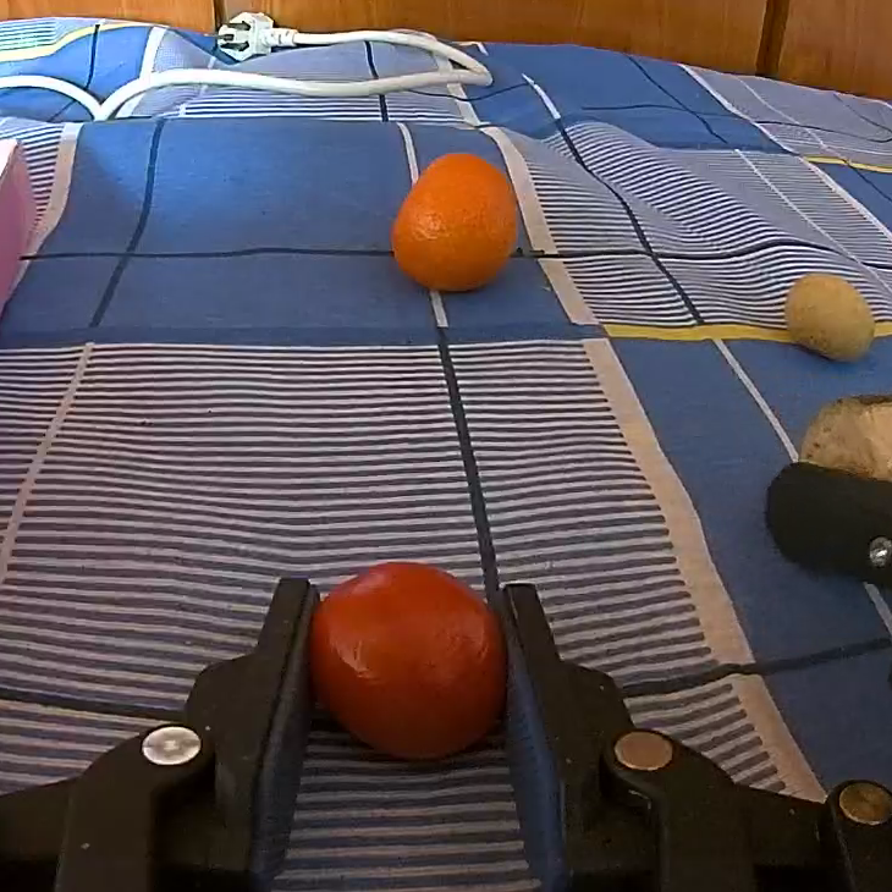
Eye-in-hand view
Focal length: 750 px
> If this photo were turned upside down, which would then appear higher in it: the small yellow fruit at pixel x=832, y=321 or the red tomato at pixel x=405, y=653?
the red tomato
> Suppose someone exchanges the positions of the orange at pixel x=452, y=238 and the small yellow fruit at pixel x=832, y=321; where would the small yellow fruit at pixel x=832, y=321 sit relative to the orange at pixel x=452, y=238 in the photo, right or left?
left
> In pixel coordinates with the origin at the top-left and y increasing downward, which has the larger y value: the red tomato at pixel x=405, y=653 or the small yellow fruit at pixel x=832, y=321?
the red tomato
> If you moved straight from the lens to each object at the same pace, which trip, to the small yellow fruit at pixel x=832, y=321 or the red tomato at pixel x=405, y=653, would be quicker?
the red tomato
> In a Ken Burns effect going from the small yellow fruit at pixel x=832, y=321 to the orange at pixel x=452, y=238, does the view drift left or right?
left
